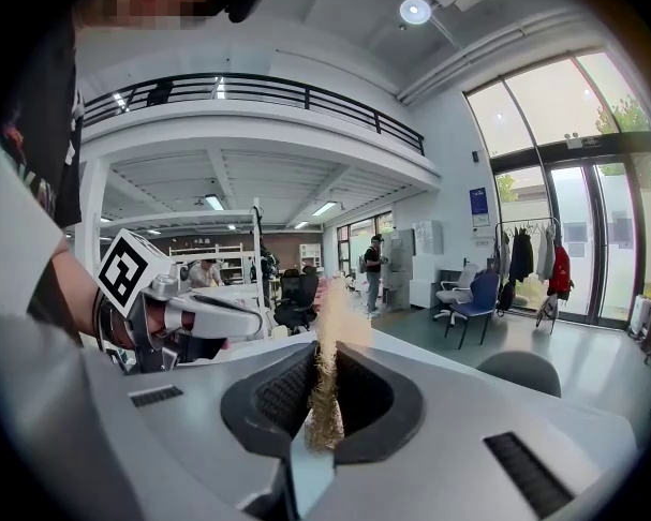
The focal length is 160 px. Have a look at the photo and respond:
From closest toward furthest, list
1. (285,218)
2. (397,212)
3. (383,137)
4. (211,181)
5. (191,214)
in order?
1. (191,214)
2. (383,137)
3. (211,181)
4. (397,212)
5. (285,218)

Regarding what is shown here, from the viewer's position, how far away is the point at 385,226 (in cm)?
450.1

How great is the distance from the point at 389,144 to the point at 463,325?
2.923 m

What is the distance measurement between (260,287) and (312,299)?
1.008m

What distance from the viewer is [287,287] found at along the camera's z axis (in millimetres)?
2988

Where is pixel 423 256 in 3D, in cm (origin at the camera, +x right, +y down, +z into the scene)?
(188.1, -7.5, 283.2)

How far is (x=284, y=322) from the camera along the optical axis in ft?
7.084

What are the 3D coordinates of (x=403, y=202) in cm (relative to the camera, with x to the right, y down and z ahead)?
(195.1, -146.5, 367.0)

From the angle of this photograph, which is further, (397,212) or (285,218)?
(285,218)

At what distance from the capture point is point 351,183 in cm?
327.8

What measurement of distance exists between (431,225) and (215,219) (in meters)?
3.469

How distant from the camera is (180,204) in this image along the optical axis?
2.910 meters

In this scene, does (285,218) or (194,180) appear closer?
(194,180)

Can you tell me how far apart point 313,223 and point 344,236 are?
3.467 feet

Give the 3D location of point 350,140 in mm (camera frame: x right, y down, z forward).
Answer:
(330, -1626, 1888)

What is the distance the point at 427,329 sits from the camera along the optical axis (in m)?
1.967

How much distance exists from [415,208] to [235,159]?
12.219 ft

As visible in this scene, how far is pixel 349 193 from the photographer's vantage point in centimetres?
377.7

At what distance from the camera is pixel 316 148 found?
1717 mm

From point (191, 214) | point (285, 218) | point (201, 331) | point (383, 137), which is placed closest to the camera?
point (201, 331)

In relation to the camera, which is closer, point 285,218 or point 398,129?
point 398,129

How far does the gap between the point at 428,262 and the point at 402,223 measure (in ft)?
4.572

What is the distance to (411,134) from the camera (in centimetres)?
282.6
